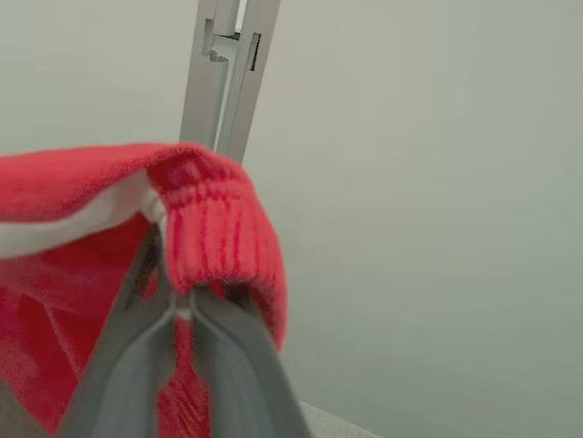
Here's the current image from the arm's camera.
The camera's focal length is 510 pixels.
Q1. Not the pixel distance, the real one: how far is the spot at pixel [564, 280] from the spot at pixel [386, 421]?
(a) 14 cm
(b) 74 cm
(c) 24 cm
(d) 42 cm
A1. (c)

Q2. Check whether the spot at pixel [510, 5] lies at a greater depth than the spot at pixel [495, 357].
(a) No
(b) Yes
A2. (a)

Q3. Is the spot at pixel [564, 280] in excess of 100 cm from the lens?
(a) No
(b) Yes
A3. (a)

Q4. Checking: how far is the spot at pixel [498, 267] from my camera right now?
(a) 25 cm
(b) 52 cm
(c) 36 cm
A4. (b)

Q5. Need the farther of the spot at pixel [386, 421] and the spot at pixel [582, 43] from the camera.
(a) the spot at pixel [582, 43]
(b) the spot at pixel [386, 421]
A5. (b)

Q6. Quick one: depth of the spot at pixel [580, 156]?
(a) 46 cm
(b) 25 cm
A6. (a)

